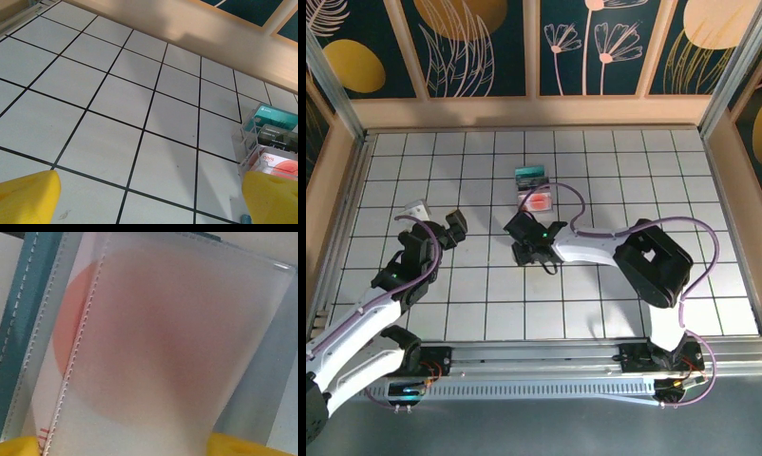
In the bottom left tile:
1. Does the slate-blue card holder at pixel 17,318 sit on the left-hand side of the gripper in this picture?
Yes.
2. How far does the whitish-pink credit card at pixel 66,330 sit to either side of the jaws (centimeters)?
1.4 cm to the left.
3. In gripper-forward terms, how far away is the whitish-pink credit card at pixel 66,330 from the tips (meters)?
0.009 m.
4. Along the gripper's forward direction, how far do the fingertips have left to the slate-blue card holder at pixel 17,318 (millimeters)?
23 mm.
